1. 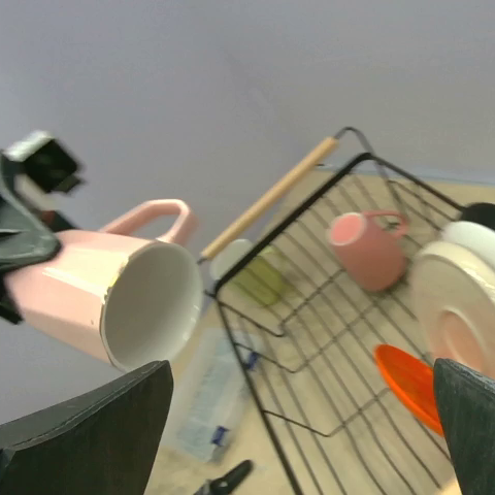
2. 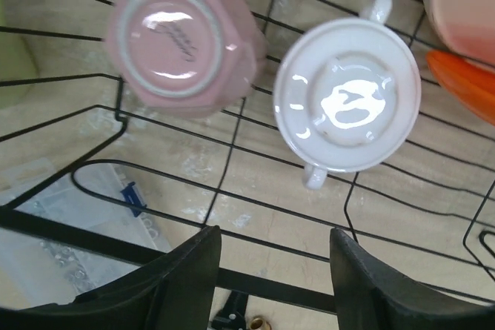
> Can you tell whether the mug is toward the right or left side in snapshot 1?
left
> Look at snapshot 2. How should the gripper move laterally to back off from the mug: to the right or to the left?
left
